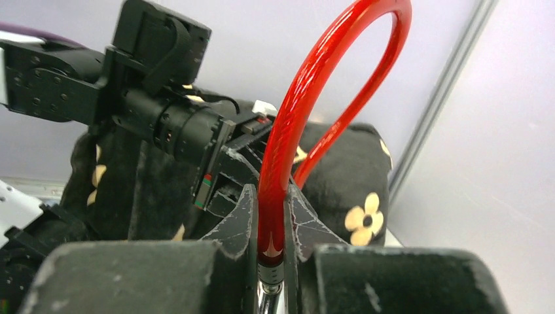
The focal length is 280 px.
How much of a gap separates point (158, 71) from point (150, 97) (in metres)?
0.026

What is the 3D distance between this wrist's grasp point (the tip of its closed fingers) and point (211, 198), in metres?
0.090

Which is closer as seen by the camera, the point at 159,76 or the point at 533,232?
the point at 159,76

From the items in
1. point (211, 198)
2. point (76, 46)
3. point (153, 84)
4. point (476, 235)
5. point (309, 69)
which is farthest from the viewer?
point (476, 235)

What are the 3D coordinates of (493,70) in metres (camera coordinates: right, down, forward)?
(0.489, -0.196, 0.631)

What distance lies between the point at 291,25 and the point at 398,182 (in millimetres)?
541

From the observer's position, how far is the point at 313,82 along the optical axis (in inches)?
4.02

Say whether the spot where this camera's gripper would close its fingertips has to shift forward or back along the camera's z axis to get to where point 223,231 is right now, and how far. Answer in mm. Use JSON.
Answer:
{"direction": "back", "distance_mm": 65}

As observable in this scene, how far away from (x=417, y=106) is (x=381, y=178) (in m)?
0.294

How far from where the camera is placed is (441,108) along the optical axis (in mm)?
744

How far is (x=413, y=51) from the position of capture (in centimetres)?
68.6

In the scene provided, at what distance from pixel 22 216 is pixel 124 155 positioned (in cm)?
16.8

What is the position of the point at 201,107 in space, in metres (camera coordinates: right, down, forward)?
(-0.067, -0.046, 0.256)

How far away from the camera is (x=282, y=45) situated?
0.615m

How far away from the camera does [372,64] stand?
0.681 meters

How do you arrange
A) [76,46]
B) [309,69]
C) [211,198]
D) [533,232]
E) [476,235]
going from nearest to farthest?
[309,69], [211,198], [76,46], [533,232], [476,235]

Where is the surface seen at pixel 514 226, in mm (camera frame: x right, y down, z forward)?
(469, 134, 552)

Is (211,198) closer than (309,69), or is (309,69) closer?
(309,69)

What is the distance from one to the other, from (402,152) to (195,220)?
0.629m

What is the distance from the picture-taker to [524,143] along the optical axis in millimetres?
555

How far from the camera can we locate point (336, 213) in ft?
1.745

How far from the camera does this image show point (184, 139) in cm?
24.3

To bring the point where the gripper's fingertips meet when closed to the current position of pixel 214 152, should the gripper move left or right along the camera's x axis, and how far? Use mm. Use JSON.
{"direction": "left", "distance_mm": 45}

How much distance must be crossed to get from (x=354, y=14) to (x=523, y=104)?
0.661 metres

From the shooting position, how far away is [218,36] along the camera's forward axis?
1.903ft

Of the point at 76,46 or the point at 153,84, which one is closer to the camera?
the point at 153,84

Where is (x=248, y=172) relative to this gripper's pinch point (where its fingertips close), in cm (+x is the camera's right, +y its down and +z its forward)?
(-1.9, -0.6, 5.7)
